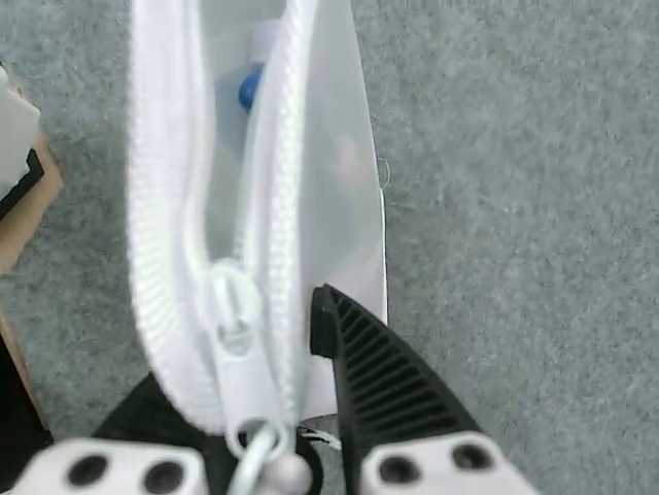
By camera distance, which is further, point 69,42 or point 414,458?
point 69,42

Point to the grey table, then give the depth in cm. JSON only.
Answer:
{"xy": [515, 205], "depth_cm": 31.1}

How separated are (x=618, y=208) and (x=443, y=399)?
30.3 cm

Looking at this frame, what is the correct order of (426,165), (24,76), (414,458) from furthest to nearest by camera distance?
1. (426,165)
2. (24,76)
3. (414,458)

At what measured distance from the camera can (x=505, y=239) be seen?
31.0 cm

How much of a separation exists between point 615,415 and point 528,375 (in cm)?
7.8

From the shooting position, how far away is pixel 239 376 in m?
0.087

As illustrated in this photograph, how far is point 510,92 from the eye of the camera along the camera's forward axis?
30.9cm

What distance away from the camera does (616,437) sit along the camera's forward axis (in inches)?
13.12

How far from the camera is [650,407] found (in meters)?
0.339

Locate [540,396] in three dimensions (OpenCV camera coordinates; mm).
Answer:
(147, 104, 318)

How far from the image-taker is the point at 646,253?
335mm

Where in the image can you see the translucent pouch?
(340, 154)

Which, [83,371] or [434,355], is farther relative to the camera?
[434,355]

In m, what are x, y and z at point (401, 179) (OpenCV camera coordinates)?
(0.049, -0.039, 0.293)

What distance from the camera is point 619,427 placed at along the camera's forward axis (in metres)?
0.334

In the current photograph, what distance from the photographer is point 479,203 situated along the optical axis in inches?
12.01

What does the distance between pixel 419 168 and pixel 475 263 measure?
7.2 centimetres

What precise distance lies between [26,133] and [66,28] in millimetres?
77
